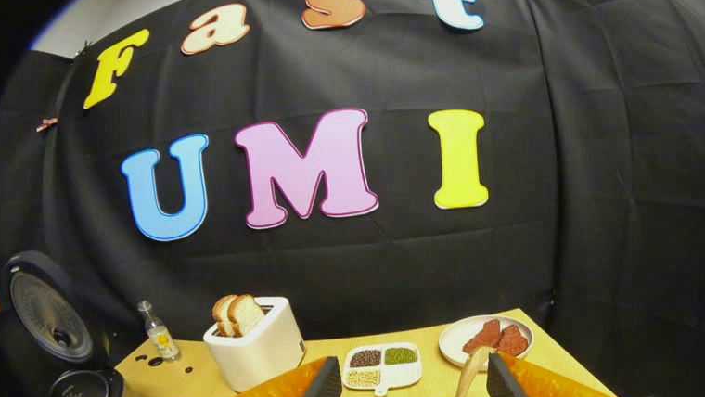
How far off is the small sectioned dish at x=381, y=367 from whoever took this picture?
492 mm
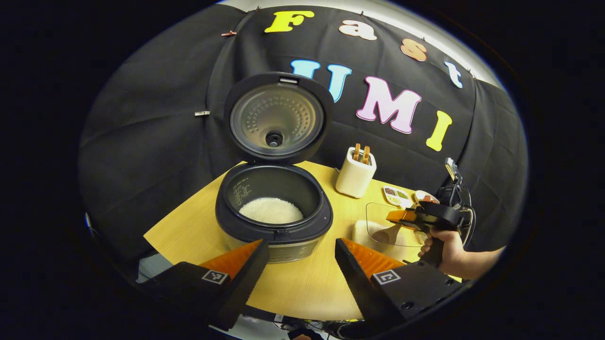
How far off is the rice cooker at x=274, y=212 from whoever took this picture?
366 mm
